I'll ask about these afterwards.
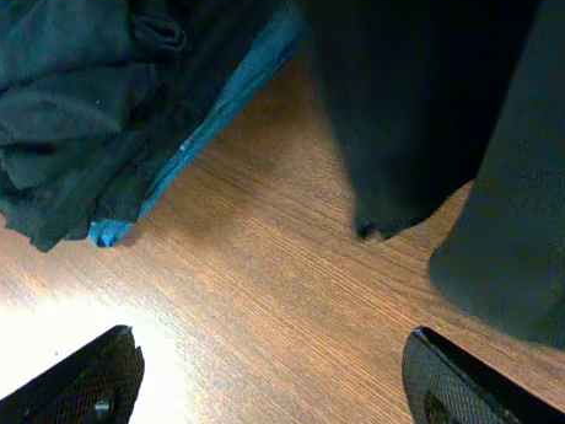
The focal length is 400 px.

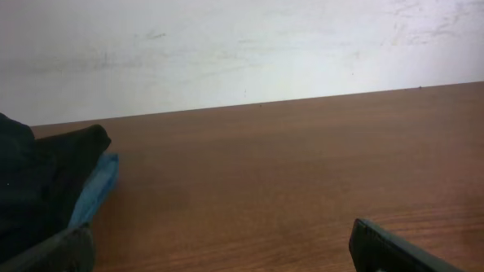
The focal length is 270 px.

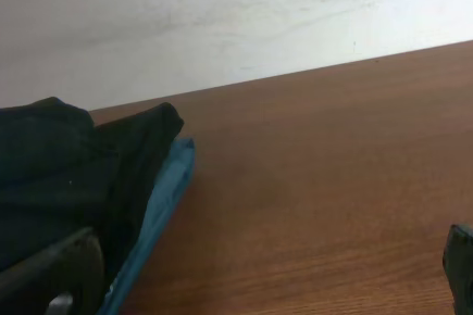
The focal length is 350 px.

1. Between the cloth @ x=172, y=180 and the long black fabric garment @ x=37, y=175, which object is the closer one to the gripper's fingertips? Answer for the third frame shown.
The long black fabric garment
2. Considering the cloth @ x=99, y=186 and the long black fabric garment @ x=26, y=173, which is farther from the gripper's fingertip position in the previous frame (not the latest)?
The cloth
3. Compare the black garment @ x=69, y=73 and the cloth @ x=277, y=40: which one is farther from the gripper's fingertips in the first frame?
The cloth
